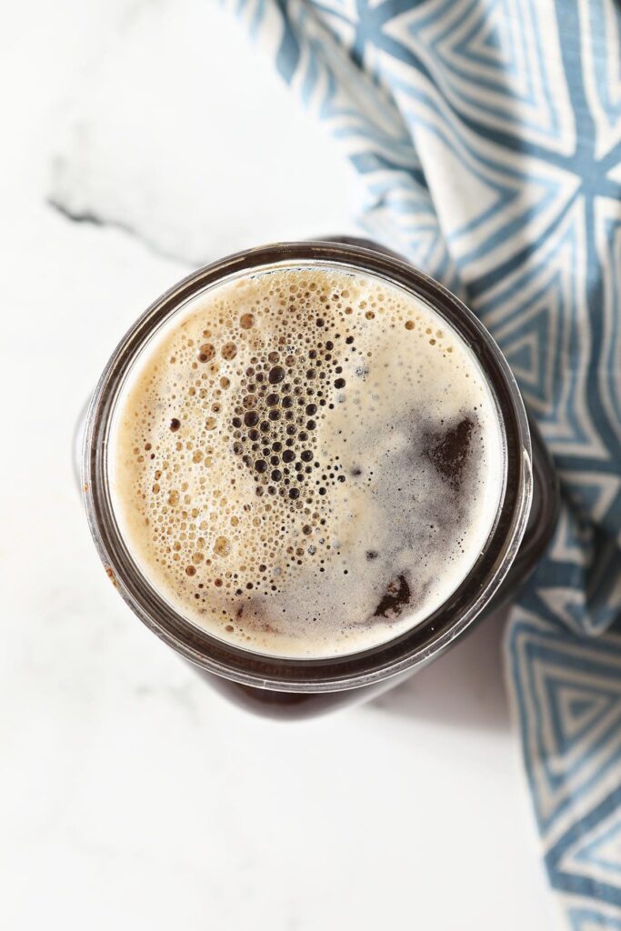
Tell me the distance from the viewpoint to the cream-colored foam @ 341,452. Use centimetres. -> About 28.3 centimetres from the camera.
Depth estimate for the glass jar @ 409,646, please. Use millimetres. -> The camera is 279 millimetres from the glass jar @ 409,646.
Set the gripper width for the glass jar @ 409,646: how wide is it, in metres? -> 0.084 metres, roughly.
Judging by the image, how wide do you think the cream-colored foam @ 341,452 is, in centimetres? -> Roughly 7.1 centimetres.
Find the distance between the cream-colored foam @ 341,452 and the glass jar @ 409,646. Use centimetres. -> Best guess: 3.8 centimetres.
